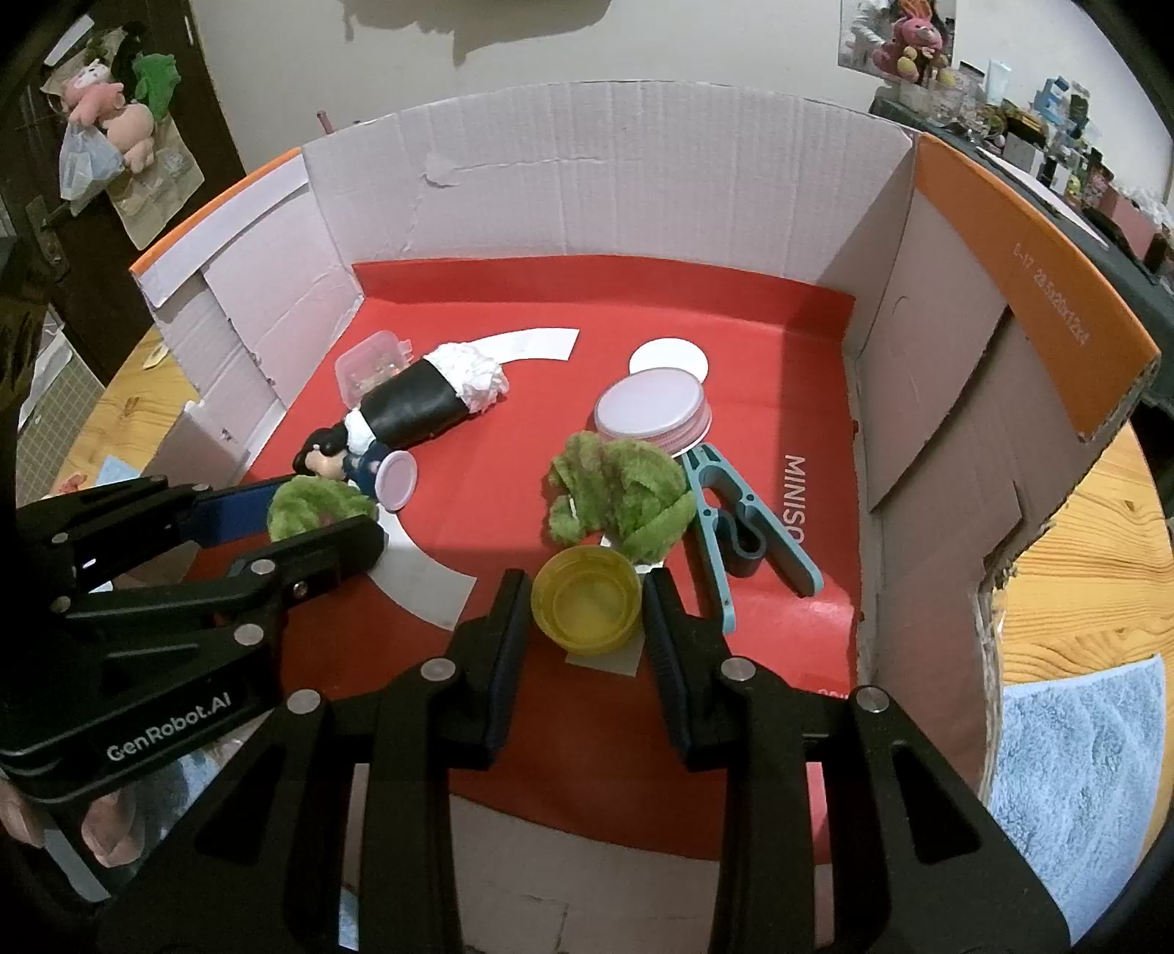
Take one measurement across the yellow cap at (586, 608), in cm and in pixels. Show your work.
Actual size ≈ 3.0 cm
Edge pixels: (586, 545), (586, 657)
Size in the image = 657 − 545 = 112 px
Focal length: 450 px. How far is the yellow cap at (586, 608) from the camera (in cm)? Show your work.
Distance from the camera = focal length × actual size ÷ size in the image = 450 × 3.0 ÷ 112 = 12.1 cm
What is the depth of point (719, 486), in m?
0.137
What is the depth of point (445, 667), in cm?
7.5
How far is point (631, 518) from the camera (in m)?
0.124
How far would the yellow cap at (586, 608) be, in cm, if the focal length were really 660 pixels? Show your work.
Distance from the camera = focal length × actual size ÷ size in the image = 660 × 3.0 ÷ 112 = 17.7 cm
